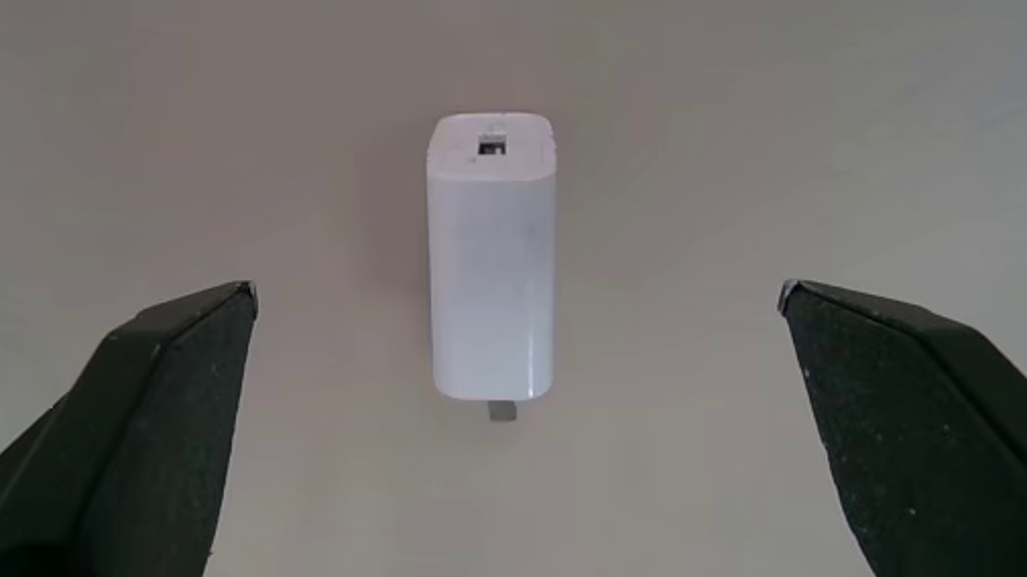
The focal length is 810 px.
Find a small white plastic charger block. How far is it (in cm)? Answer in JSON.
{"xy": [495, 259], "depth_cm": 14.4}
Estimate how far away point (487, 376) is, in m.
0.16
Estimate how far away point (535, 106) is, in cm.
16.4
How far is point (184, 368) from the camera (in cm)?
7.8
